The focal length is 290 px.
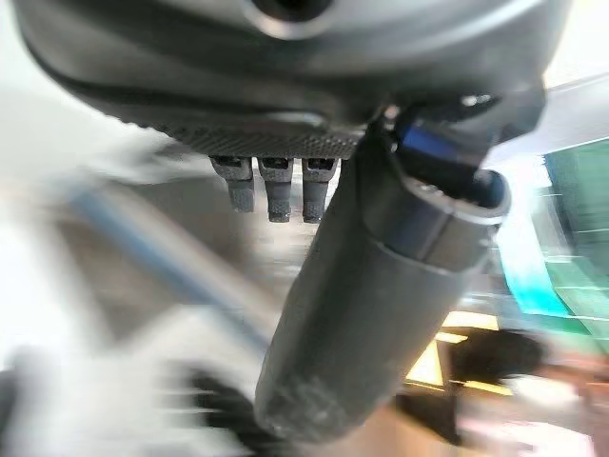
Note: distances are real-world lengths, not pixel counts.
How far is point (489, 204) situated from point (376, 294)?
2.8 cm

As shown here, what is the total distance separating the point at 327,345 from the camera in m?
0.071

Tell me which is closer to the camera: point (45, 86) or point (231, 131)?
point (231, 131)

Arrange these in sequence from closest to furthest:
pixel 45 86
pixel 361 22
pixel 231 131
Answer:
pixel 361 22 < pixel 231 131 < pixel 45 86

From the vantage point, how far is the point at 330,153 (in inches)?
3.13

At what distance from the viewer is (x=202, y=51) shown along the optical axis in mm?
48

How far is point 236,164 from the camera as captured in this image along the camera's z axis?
124mm

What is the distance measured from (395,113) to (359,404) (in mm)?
72

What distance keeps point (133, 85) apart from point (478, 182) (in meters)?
0.069

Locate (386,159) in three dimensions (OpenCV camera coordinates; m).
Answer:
(0.012, -0.015, 0.052)

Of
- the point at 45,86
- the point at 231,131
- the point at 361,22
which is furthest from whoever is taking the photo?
the point at 45,86

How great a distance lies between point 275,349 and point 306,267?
0.035 meters

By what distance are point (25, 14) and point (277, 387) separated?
10.0cm

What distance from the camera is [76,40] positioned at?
0.153 ft

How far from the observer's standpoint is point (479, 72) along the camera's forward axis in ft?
0.147

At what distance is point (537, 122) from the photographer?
0.191 ft

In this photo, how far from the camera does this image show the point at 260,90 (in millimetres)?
54

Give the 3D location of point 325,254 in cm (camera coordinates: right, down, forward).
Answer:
(0.2, 0.3, 6.7)

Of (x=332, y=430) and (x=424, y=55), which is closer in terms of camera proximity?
(x=424, y=55)

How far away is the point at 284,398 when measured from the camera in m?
0.089

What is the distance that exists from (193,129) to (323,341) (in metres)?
0.057

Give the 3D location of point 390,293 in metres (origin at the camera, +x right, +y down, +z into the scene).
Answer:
(0.015, 0.011, 0.059)

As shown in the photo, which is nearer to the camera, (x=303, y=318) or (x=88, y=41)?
(x=88, y=41)
